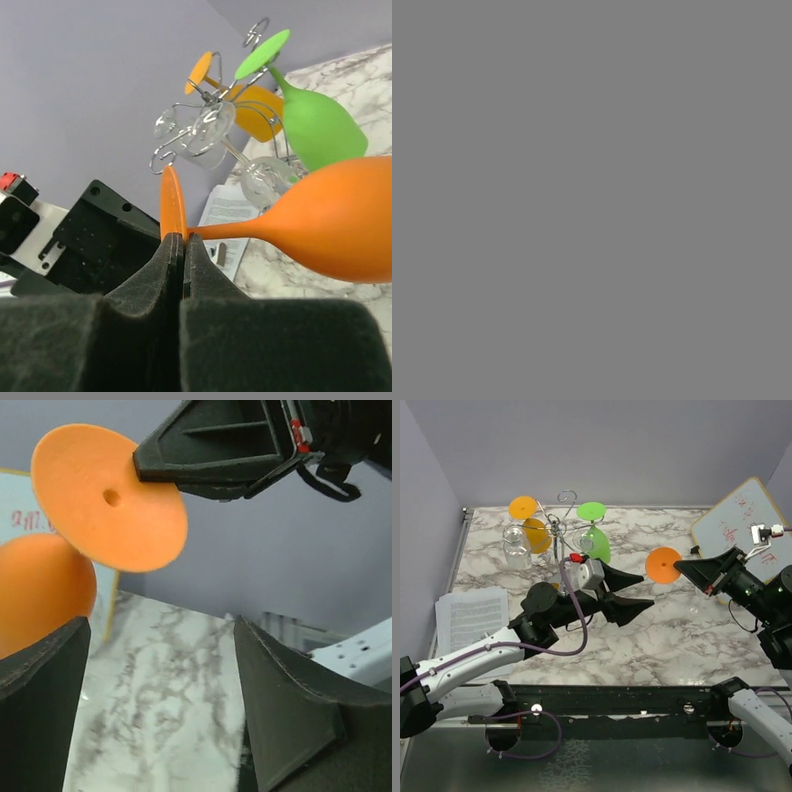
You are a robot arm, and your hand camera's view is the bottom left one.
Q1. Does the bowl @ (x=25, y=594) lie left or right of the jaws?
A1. left

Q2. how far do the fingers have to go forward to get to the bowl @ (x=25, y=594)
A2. 0.039 meters

